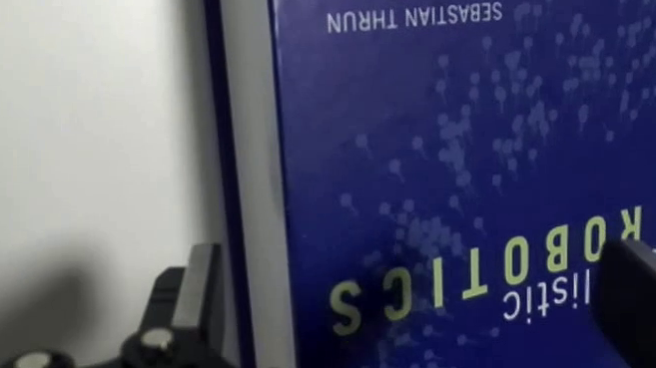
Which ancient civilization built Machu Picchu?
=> The Inca
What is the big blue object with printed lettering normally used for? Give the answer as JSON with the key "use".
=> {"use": "reading and learning"}
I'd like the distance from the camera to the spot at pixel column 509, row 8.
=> ~202mm.
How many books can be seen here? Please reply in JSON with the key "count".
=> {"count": 1}
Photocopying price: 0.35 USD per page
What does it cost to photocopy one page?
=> 0.35 USD per page
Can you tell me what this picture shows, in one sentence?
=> A dark blue hardcover book with upside-down lettering lies on a pale surface, with dark gripper fingers reaching in from the bottom and right edges.
